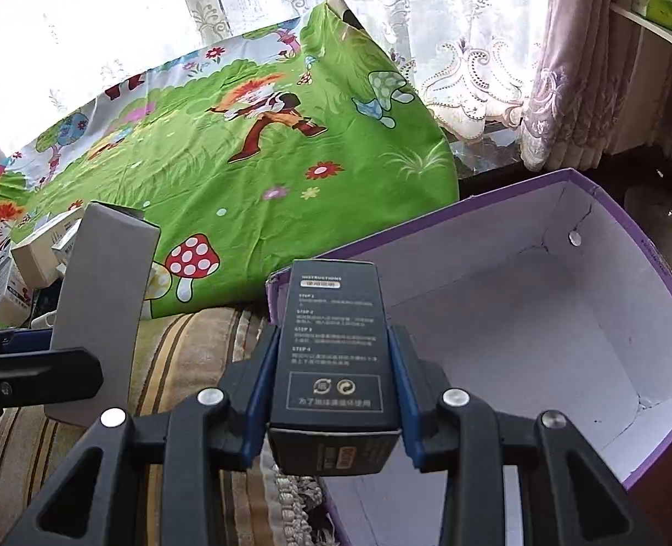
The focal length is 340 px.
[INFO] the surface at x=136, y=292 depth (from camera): 11.2 cm
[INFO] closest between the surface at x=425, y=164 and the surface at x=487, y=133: the surface at x=425, y=164
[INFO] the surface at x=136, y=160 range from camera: 42.6 cm
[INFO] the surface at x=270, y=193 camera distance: 31.0 cm
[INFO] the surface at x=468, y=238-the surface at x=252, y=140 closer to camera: the surface at x=468, y=238
